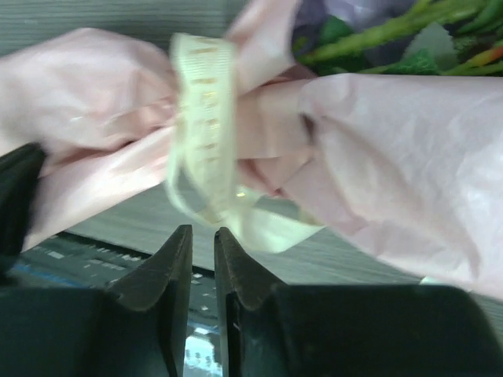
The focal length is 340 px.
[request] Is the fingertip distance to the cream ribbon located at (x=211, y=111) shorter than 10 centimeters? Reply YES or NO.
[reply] YES.
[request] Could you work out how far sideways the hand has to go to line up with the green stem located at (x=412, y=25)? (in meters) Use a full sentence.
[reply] The side-to-side move that centers the gripper on the green stem located at (x=412, y=25) is 0.075 meters to the right.
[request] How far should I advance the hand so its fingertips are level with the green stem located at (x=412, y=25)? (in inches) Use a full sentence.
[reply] The forward offset of the green stem located at (x=412, y=25) from the gripper's fingertips along the tool axis is 1.6 inches.
